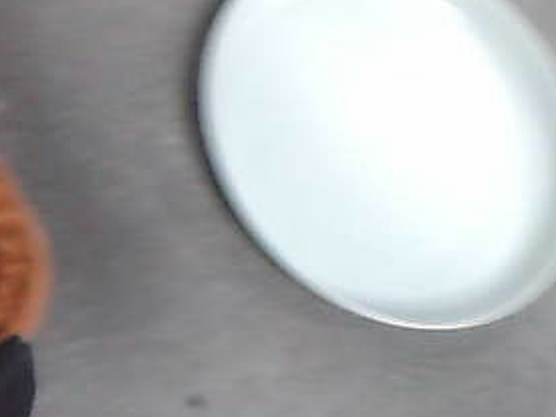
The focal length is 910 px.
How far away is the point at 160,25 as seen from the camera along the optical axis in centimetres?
40.1

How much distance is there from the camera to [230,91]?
0.394m

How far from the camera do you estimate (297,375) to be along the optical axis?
0.372 m

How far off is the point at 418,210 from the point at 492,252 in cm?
4.0

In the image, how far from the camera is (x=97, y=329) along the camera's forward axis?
35.3 centimetres

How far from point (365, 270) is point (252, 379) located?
67 millimetres

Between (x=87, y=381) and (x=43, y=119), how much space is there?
103 mm

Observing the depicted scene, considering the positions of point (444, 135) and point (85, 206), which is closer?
point (85, 206)

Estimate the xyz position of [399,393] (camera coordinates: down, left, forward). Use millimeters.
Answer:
(77, -51, 383)

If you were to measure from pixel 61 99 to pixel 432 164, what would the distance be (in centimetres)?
16.5

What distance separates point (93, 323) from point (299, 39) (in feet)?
0.511

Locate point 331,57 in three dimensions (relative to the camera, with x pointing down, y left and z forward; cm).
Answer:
(-7.0, -2.4, 42.0)

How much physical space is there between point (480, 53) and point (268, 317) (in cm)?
17.6

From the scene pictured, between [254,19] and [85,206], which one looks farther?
[254,19]

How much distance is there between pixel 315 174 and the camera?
0.399m

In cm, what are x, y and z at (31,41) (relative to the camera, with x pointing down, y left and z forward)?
(-6.8, 9.9, 38.0)

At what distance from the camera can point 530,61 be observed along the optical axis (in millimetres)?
445

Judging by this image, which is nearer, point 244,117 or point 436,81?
point 244,117

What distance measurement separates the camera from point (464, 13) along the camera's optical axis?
0.447 meters

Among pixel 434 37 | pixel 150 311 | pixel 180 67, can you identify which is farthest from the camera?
pixel 434 37

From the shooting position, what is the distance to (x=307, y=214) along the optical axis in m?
0.391

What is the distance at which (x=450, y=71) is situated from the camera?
1.440 ft

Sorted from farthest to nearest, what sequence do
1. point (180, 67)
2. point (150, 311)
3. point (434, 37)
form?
point (434, 37) > point (180, 67) > point (150, 311)
